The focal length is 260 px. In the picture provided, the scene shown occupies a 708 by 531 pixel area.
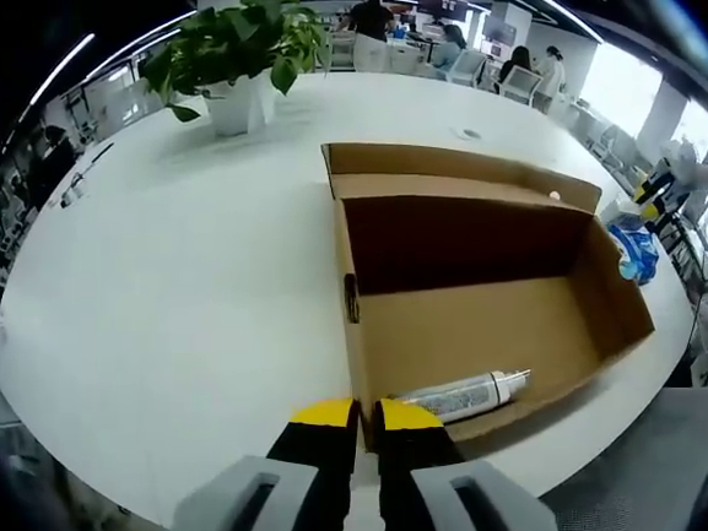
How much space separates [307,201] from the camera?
0.308 m

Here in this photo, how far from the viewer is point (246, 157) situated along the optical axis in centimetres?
37.8

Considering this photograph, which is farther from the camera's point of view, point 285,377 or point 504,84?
point 504,84

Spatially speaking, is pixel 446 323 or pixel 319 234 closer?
pixel 446 323

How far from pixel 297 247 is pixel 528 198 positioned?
24.5 centimetres

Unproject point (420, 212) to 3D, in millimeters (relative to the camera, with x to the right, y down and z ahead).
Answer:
(48, -39, 181)

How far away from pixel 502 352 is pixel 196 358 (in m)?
0.276

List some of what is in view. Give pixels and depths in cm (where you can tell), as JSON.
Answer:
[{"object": "open shoe box", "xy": [480, 292], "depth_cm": 23.5}, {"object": "white tube", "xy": [464, 396], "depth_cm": 15.1}, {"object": "potted plant", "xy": [241, 59]}]

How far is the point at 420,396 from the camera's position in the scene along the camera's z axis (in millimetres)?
153

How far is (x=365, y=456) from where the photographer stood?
5.89 inches

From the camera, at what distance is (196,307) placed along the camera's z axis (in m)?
0.220

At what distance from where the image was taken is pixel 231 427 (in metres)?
0.159

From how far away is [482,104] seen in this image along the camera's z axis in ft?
2.162

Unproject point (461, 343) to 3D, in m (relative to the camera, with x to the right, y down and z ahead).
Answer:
(0.093, 0.067, 0.203)

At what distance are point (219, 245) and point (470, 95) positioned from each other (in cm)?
94.4

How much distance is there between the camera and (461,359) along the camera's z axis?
7.63 inches

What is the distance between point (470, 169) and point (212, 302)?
357 millimetres

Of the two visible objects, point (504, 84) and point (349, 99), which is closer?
point (349, 99)
